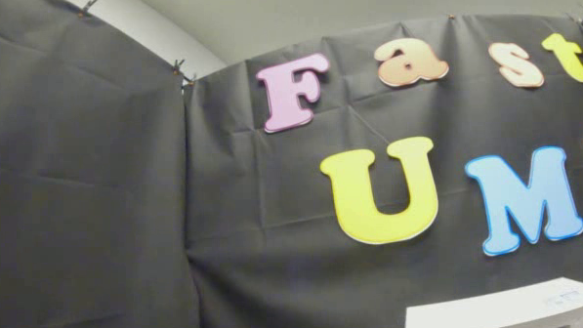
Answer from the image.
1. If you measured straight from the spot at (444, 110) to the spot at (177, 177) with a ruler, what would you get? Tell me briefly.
Roughly 37.9 in in a straight line.
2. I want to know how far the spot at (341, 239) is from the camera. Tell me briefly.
33.6 in from the camera.
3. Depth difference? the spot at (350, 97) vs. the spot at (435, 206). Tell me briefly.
I'd say 11.4 in.
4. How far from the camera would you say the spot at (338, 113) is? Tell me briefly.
Estimated at 42.7 in.
